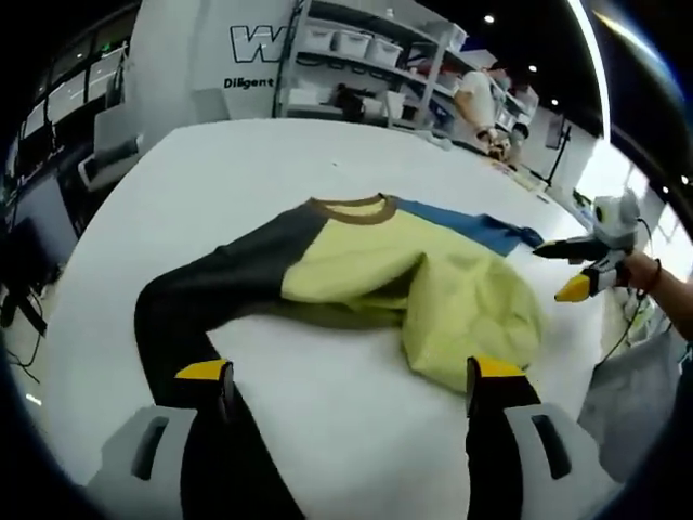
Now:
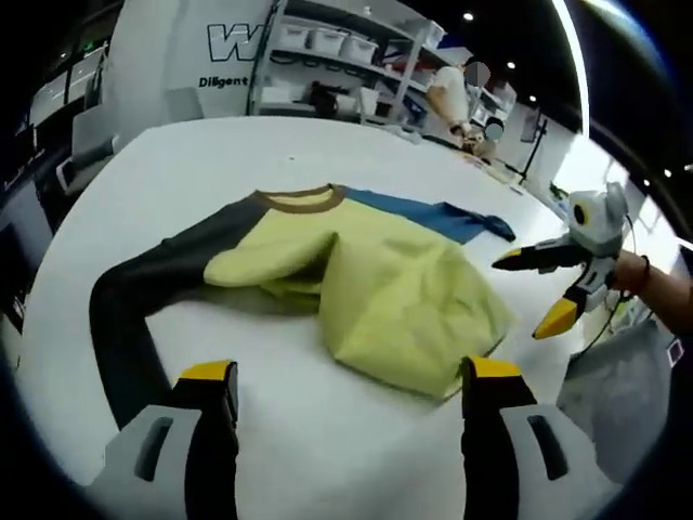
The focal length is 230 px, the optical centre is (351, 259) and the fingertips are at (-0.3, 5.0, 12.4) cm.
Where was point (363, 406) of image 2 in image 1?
[439, 415]
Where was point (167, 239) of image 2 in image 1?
[222, 247]
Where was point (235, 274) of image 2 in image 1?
[315, 289]
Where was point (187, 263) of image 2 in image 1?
[252, 275]
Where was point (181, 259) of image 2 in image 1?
[244, 270]
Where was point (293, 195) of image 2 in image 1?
[349, 204]
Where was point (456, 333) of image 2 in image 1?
[516, 345]
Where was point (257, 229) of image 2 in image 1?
[319, 239]
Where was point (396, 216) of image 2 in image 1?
[446, 228]
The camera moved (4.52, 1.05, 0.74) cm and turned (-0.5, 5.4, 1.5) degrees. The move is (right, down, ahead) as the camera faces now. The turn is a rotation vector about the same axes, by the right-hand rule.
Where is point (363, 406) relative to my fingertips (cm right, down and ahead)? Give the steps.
Same point in image 1: (439, 415)
Lens distortion: too large to triangulate
Depth by eye ≈ 13.6 cm
Right of the camera ≈ 0.8 cm
Down from the camera ≈ 10.2 cm
Offset = (right, down, depth) - fingertips = (0.8, 10.2, 13.6) - (-0.3, 5.0, 12.4) = (1.1, 5.2, 1.2) cm
Between the fingers? no
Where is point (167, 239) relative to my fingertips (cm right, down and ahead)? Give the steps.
Same point in image 1: (222, 247)
Lens distortion: too large to triangulate
Depth by eye ≈ 18.7 cm
Right of the camera ≈ -19.6 cm
Down from the camera ≈ -2.1 cm
Offset = (right, down, depth) - fingertips = (-19.6, -2.1, 18.7) - (-0.3, 5.0, 12.4) = (-19.3, -7.1, 6.3) cm
Between the fingers? no
